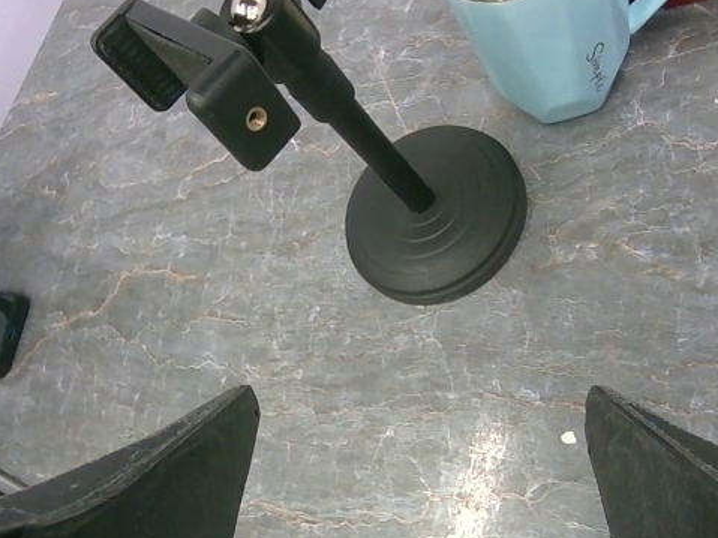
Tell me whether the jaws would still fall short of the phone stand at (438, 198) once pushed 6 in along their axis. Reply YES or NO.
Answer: YES
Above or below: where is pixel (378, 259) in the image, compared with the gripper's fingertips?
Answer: above
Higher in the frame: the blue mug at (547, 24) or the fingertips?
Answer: the blue mug at (547, 24)
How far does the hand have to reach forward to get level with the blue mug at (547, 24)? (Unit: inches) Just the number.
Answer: 7.1
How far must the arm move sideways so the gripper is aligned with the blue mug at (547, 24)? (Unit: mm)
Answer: right: 56
